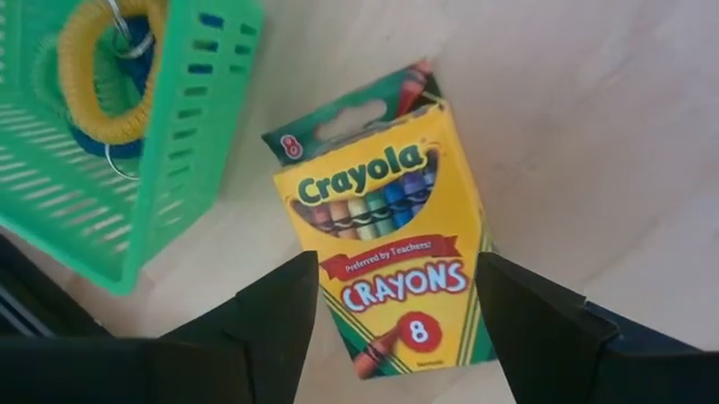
> Please say if the green basket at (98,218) is on the left or right of the tool.
left
> How much up or down, in tool terms, separates the jaws' aim from the green basket, in millimetres? Count up as positive.
+3
> What's the fingertip-to-target distance if the target is the crayon box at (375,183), in millimetres?
36
> i need the depth for the green basket
Answer in millimetres.
140
